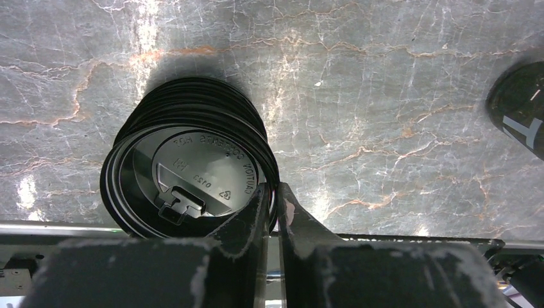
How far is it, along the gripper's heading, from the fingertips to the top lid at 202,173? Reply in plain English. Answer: For the fingertips to be even with the top lid at 202,173, the arm must advance 0.013m.
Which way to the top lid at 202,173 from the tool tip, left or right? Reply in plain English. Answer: To center on the top lid at 202,173, the arm must translate left.
